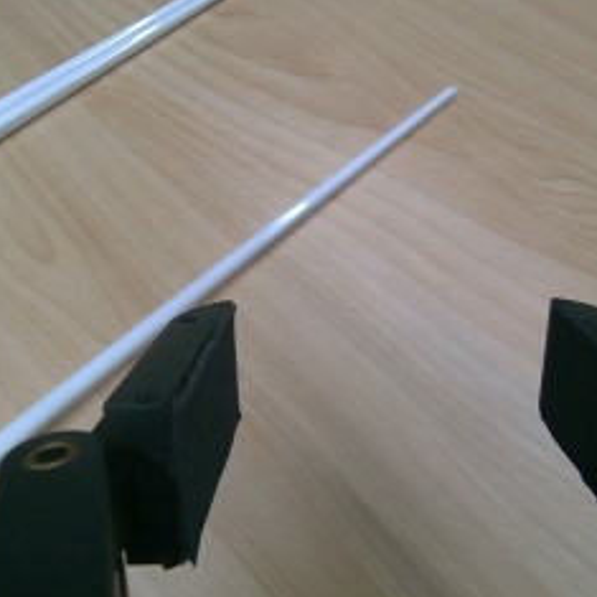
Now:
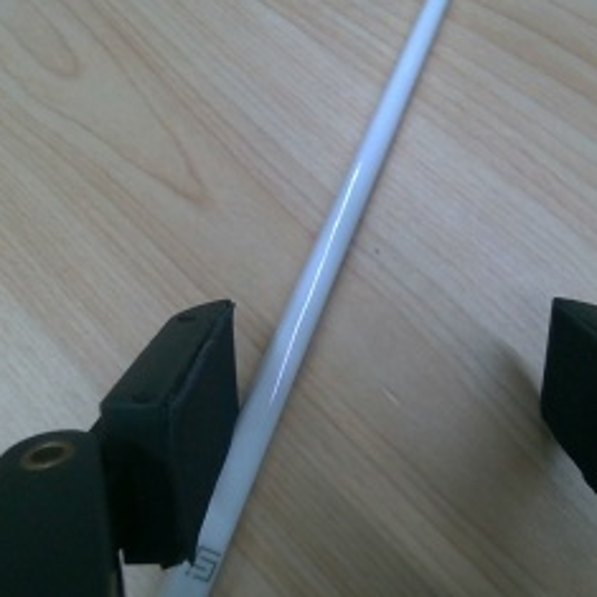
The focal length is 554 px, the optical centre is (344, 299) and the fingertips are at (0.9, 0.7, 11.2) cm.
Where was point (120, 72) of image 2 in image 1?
[84, 258]
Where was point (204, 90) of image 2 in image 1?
[143, 273]
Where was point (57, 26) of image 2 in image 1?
[40, 222]
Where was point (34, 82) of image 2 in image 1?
[19, 265]
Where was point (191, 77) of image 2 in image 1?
[135, 263]
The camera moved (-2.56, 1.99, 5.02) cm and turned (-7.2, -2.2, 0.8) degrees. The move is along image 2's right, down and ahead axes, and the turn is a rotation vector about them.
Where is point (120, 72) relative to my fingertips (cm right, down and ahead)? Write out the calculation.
Match in image 1: (84, 258)
Lens distortion: small
Corrected for the turn = (84, 258) rotated by (7.2, 2.2, -0.8) degrees = (104, 192)
Parallax in y = 192 − 72 = 120 px
Pixels from centre = 192 − 299 = -107 px
Depth = (focal length × move down − pixels from centre × move ahead) / parallax = (554 × 1.99 − (-107) × 5.02) / 120 = (1102.46 − (-537.14)) / 120 = 1639.6 / 120 = 13.7 cm
Right of the camera = (x − centre x) × depth / focal length = (120 − 344) × 13.7 / 554 = -5.5 cm
Down from the camera = (y − centre y) × depth / focal length = (72 − 299) × 13.7 / 554 = -5.6 cm
From the fingertips = (right, down, depth) − fingertips = (-5.5, -5.6, 13.7) − (0.9, 0.7, 11.2) = (-6.4, -6.3, 2.5) cm
Between the fingers? no
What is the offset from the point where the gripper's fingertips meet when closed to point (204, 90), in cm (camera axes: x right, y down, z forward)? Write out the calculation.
Match in image 1: (143, 273)
Lens distortion: small
Corrected for the turn = (143, 273) rotated by (7.2, 2.2, -0.8) degrees = (163, 206)
Parallax in y = 206 − 90 = 116 px
Pixels from centre = 206 − 299 = -93 px
Depth = (focal length × move down − pixels from centre × move ahead) / parallax = (554 × 1.99 − (-93) × 5.02) / 116 = (1102.46 − (-466.86)) / 116 = 1569.32 / 116 = 13.5 cm
Right of the camera = (x − centre x) × depth / focal length = (204 − 344) × 13.5 / 554 = -3.4 cm
Down from the camera = (y − centre y) × depth / focal length = (90 − 299) × 13.5 / 554 = -5.1 cm
From the fingertips = (right, down, depth) − fingertips = (-3.4, -5.1, 13.5) − (0.9, 0.7, 11.2) = (-4.3, -5.8, 2.3) cm
Between the fingers? no
